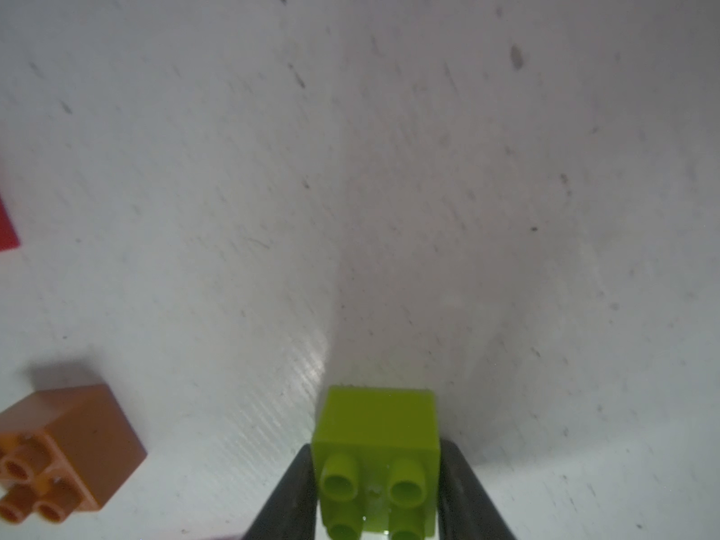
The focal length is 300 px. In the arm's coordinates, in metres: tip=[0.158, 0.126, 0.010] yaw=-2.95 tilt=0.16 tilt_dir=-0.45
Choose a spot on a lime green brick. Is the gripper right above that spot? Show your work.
Lime green brick: at (374, 421)
Spot straight below the gripper: (368, 453)
Offset right in the picture ≈ 0.001 m
Offset up in the picture ≈ 0.022 m
Picture right, in the arm's axes = (cos(yaw), sin(yaw)) = (cos(-2.95), sin(-2.95)) = (-0.982, -0.190)
Picture up, in the arm's axes = (-sin(yaw), cos(yaw)) = (0.190, -0.982)
Move = offset right × picture right + offset up × picture up = 0.001 × (-0.982, -0.190) + 0.022 × (0.190, -0.982) = (0.003, -0.022) m
Goal = tip + move = (0.158, 0.126) + (0.003, -0.022) = (0.161, 0.104) m
Distance to move = √(0.003² + (-0.022)²) = 0.022 m
Lined up (within 0.02 m)? 0.022 ≥ 0.02, so no
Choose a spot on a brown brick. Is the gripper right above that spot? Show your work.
Brown brick: at (60, 449)
Spot straight below the gripper: (368, 453)
Offset right in the picture ≈ -0.085 m
Offset up in the picture ≈ 0.009 m
Picture right, in the arm's axes = (cos(yaw), sin(yaw)) = (cos(-2.95), sin(-2.95)) = (-0.982, -0.190)
Picture up, in the arm's axes = (-sin(yaw), cos(yaw)) = (0.190, -0.982)
Move = offset right × picture right + offset up × picture up = -0.085 × (-0.982, -0.190) + 0.009 × (0.190, -0.982) = (0.085, 0.007) m
Goal = tip + move = (0.158, 0.126) + (0.085, 0.007) = (0.243, 0.133) m
Distance to move = √(0.085² + 0.007²) = 0.085 m
Lined up (within 0.02 m)? 0.085 ≥ 0.02, so no
